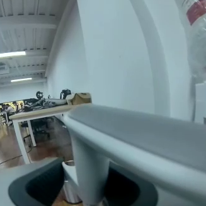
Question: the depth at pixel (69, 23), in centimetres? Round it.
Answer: 152 cm

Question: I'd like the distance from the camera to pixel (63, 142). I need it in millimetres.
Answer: 1637 mm

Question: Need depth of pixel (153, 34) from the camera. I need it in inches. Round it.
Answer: 18 in

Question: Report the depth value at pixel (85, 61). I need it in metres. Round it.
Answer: 1.27 m

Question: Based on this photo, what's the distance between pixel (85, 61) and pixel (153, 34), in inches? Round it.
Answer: 39 in

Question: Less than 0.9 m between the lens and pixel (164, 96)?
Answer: yes

